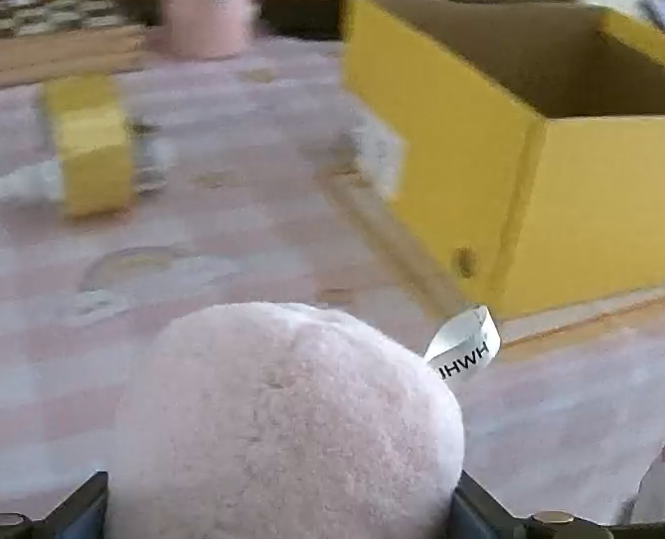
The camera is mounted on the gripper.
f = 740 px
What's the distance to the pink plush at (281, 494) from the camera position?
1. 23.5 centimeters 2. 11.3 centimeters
2
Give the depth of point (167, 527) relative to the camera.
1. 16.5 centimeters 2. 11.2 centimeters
2
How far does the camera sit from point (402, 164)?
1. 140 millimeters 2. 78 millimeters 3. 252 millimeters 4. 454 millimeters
4
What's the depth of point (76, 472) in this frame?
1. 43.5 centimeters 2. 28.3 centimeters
2
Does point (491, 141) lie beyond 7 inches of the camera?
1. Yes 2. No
1
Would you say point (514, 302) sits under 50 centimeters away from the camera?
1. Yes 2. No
1
